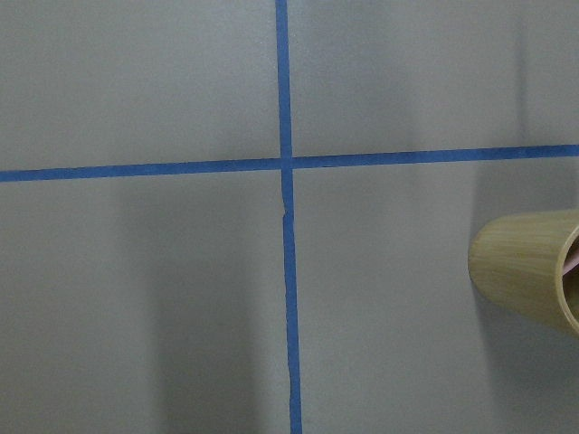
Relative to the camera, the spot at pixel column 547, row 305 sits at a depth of 25 cm.
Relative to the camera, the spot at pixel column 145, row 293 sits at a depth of 37 cm.
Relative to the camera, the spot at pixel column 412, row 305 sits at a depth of 36 cm.
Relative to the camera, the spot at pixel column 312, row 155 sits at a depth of 37 cm.
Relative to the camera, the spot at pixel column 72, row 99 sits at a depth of 37 cm.
